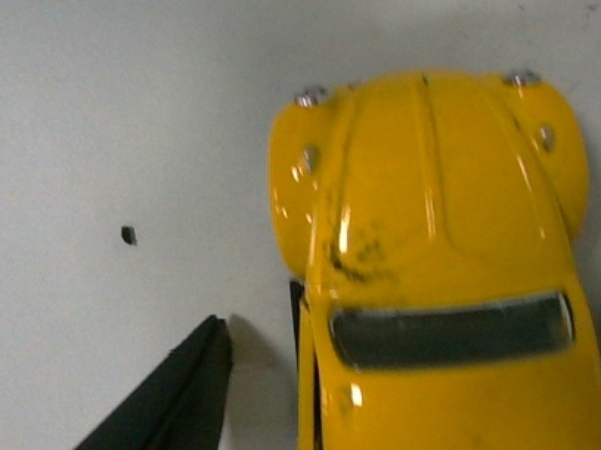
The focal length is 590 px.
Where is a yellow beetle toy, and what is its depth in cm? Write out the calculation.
Position in the image: (445, 304)
Endpoints: (295, 327), (585, 298)
Span in the image = √((585 - 295)² + (327 - 298)²) = 291 px
Real span ≈ 4.0 cm
Depth = focal length × real span / span in the image = 590 × 4.0 / 291 = 8.1 cm
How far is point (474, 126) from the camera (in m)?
0.084
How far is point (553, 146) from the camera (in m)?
0.090
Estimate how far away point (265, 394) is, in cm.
10.0
